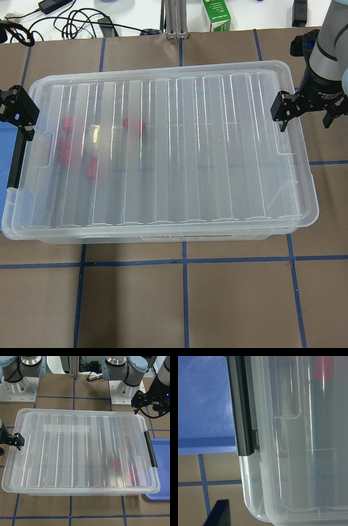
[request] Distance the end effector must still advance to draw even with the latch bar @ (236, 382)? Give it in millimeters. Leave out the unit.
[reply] 123
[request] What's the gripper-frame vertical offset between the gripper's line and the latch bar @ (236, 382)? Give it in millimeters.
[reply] up by 86
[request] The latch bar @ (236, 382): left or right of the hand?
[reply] left
